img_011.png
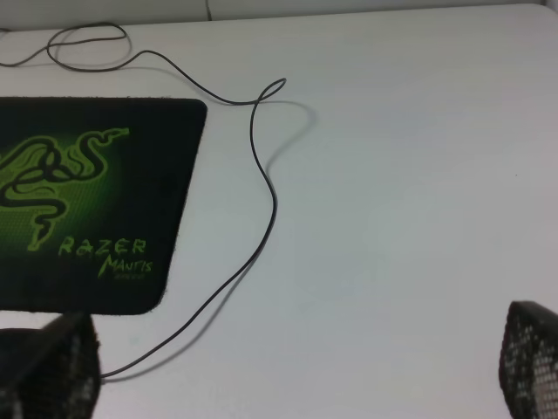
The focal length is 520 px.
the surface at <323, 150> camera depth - 50 cm.
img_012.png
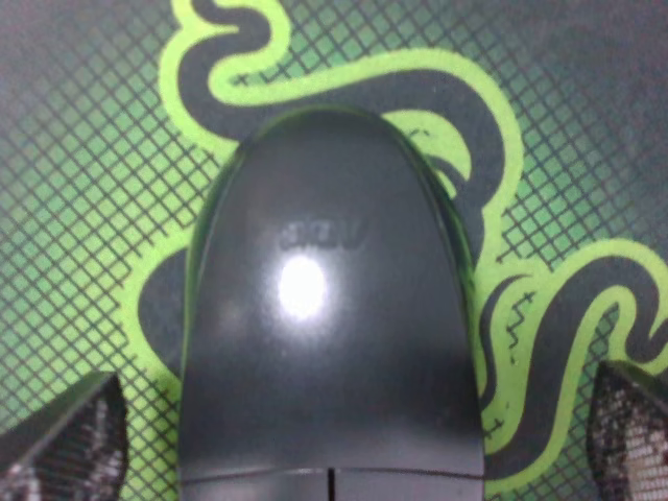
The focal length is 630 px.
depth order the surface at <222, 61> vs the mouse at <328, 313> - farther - The surface at <222, 61>.
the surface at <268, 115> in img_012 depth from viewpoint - 12 cm.
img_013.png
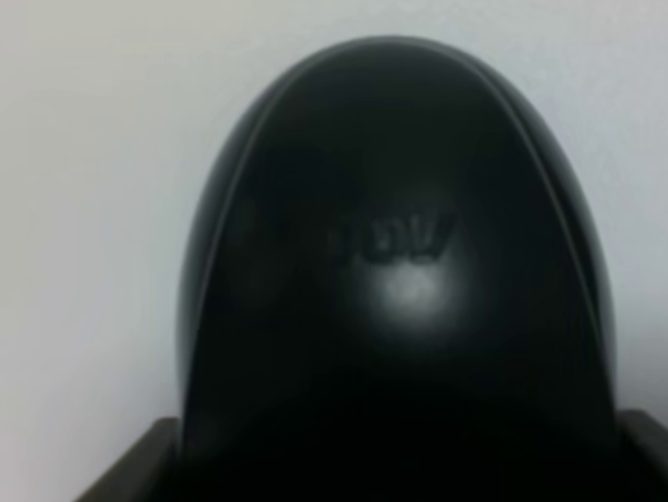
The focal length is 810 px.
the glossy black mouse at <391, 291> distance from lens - 9 cm.
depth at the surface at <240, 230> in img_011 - 45 cm.
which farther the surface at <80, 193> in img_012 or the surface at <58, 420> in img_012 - The surface at <80, 193> in img_012.
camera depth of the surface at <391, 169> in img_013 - 9 cm.
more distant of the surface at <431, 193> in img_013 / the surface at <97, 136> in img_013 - The surface at <97, 136> in img_013.
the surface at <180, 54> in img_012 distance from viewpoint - 12 cm.
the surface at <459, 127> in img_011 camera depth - 51 cm.
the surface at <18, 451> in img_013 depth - 13 cm.
